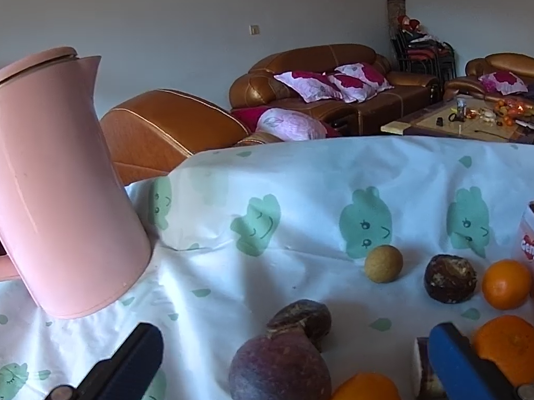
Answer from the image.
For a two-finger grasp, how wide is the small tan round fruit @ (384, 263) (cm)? My estimate is 2.8 cm.
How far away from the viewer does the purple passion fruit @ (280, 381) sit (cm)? Approximately 12.3 cm.
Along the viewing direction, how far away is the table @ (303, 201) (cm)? The camera is 27.3 cm from the table @ (303, 201).
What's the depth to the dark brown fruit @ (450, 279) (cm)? Maybe 19.3 cm.
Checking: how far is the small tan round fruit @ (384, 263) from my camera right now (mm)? Approximately 216 mm.
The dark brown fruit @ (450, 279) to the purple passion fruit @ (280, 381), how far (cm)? Close to 13.3 cm.
